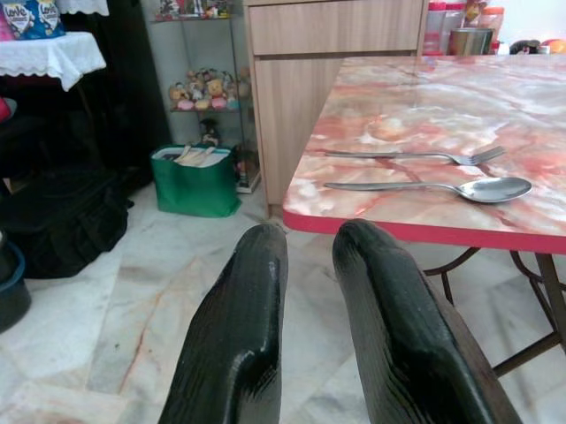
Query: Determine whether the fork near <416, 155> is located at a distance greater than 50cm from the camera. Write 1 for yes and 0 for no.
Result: 0
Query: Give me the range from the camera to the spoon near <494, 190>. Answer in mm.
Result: 327mm
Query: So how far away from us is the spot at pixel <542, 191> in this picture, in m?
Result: 0.339m
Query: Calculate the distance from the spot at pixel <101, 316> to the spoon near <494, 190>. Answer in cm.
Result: 123.0cm
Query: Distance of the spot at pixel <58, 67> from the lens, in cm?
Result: 130.8cm
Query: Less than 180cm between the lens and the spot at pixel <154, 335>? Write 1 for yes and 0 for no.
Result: 1
